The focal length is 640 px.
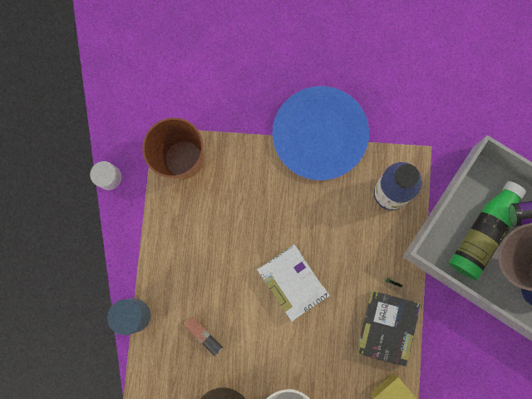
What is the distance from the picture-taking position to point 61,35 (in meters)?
1.907

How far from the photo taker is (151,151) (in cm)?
93.2

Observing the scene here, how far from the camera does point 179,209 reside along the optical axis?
0.979 m

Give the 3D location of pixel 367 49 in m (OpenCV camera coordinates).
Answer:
(0.159, -0.235, 0.996)

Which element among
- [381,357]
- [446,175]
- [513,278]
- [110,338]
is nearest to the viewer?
[513,278]

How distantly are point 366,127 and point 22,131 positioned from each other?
4.135 feet

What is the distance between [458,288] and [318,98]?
34.8cm

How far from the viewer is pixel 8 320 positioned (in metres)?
1.798

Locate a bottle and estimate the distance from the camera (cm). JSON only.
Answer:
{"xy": [397, 185], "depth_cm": 83.0}

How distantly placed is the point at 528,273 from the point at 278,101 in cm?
44.4

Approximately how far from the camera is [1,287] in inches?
71.35

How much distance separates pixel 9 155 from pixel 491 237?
1.453m

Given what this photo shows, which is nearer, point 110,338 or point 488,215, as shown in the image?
point 488,215

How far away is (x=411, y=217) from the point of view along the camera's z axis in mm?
956

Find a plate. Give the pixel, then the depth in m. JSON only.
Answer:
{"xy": [320, 133], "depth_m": 0.978}

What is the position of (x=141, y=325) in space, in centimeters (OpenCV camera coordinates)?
(-17.9, 18.1, 91.7)

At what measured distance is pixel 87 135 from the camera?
1859mm

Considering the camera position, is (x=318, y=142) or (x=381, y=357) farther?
(x=318, y=142)

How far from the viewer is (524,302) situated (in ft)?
3.040
